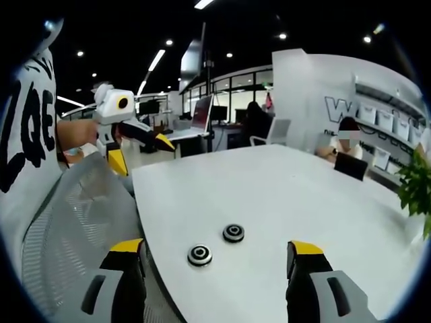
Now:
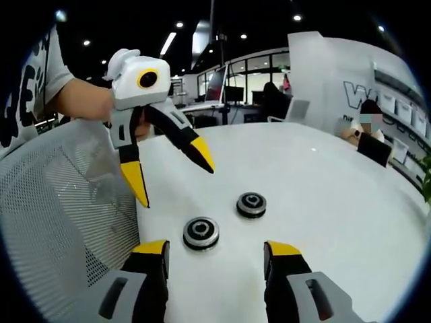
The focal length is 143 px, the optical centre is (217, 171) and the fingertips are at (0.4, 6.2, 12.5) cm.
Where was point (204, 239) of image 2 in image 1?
[203, 259]
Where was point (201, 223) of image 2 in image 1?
[200, 249]
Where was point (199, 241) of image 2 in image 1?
[199, 260]
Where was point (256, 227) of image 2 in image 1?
[238, 249]
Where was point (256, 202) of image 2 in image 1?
[236, 232]
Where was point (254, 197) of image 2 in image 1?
[235, 228]
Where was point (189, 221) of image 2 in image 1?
[191, 247]
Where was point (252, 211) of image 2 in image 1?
[234, 238]
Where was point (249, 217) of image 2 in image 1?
[232, 241]
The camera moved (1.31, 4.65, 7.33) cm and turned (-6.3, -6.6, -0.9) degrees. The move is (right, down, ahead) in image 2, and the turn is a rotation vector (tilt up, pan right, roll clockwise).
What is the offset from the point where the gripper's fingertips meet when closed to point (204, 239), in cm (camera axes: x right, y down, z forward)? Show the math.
Match in image 1: (203, 259)
Lens distortion: too large to triangulate
Depth ≈ 14.2 cm
Right of the camera ≈ -1.3 cm
Down from the camera ≈ 7.4 cm
Offset = (right, down, depth) - fingertips = (-1.3, 7.4, 14.2) - (0.4, 6.2, 12.5) = (-1.7, 1.2, 1.7) cm
Between the fingers? no
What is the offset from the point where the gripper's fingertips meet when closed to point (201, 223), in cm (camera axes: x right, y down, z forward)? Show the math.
Match in image 1: (200, 249)
Lens distortion: too large to triangulate
Depth ≈ 16.0 cm
Right of the camera ≈ -1.8 cm
Down from the camera ≈ 6.2 cm
Offset = (right, down, depth) - fingertips = (-1.8, 6.2, 16.0) - (0.4, 6.2, 12.5) = (-2.2, 0.0, 3.5) cm
Between the fingers? no
